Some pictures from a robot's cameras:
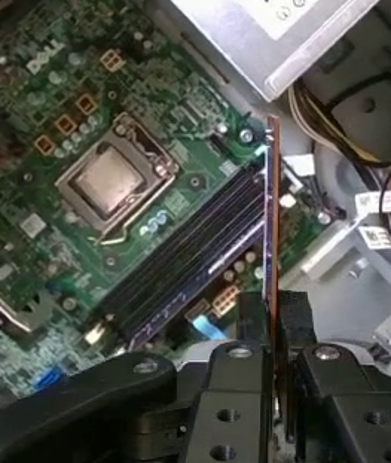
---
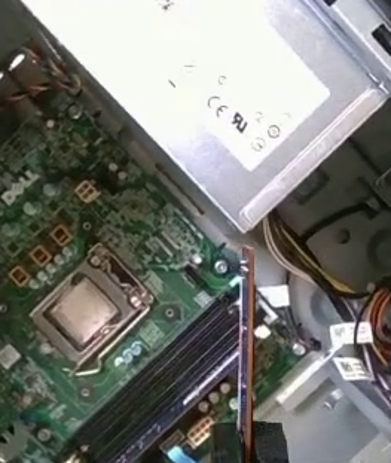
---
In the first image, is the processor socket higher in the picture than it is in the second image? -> yes
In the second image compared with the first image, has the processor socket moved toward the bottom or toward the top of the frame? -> toward the bottom
